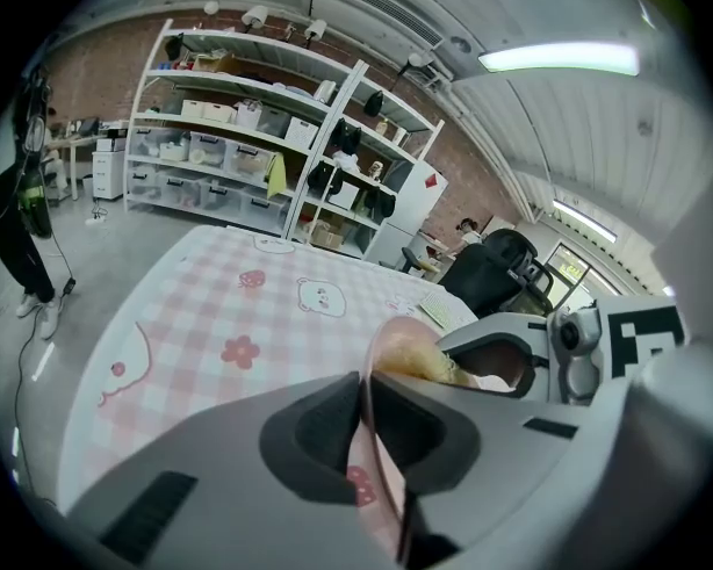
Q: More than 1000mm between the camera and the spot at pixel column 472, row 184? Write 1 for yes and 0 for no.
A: 1
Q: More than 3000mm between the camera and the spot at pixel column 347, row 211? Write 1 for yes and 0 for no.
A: 0
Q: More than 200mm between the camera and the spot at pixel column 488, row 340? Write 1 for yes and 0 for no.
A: 0
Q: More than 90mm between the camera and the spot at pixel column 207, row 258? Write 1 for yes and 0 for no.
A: 1
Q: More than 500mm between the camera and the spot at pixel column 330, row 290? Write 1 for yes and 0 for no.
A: 0
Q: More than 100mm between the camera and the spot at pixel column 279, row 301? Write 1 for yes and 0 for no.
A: 1
